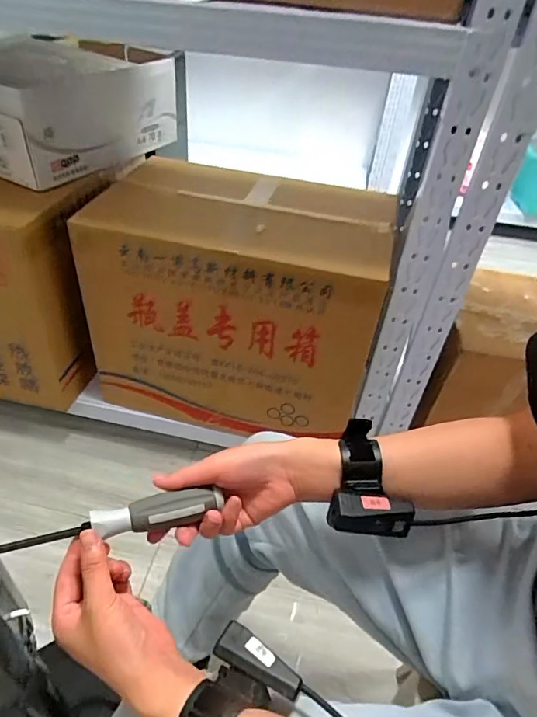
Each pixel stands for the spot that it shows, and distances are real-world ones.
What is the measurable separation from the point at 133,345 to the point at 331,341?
45.5 cm

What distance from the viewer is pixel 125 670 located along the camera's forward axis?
0.32m

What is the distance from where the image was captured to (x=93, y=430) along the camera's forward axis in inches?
52.11

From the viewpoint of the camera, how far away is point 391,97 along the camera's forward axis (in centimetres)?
213.7

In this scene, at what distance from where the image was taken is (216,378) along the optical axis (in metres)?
1.05

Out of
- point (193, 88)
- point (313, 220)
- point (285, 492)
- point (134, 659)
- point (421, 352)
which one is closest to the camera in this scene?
point (134, 659)

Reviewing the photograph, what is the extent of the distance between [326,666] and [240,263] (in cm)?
77.7

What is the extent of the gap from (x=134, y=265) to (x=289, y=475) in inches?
25.59

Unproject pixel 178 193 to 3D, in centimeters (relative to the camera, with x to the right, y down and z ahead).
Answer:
(-19.2, -34.0, 104.4)

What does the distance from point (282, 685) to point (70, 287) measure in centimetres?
91.6

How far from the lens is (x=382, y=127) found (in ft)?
7.42

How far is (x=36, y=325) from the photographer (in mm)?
1057

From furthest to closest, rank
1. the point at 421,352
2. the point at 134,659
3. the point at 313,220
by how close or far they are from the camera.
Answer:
the point at 313,220
the point at 421,352
the point at 134,659

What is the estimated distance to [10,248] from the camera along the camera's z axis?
931mm

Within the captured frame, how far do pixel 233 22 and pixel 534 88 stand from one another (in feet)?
1.25

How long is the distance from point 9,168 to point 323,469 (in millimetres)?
979

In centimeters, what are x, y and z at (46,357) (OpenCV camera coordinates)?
(-51.9, 0.5, 110.7)

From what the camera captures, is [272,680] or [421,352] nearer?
[272,680]

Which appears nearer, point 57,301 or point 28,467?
point 57,301

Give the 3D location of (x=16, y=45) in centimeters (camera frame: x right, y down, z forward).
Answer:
(-46.7, -56.9, 92.7)

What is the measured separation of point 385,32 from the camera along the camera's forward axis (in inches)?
24.80

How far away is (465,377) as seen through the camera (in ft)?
3.17

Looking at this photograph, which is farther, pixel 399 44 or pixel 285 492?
pixel 399 44
